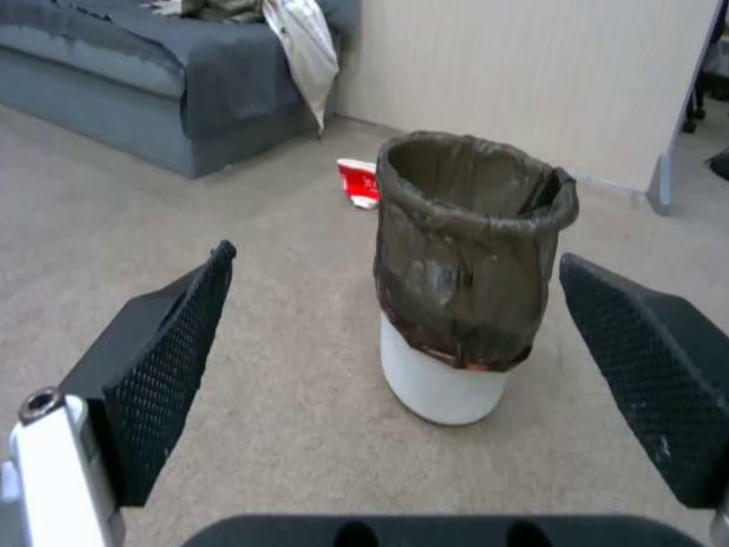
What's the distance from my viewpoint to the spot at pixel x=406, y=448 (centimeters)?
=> 47.9 centimeters
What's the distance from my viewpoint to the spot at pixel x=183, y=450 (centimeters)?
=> 44.9 centimeters
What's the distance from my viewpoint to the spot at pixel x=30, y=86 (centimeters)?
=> 130.2 centimeters
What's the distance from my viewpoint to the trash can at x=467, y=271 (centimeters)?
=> 41.9 centimeters
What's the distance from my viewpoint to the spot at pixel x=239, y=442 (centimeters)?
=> 46.4 centimeters
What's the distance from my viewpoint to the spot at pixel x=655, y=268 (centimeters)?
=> 90.4 centimeters
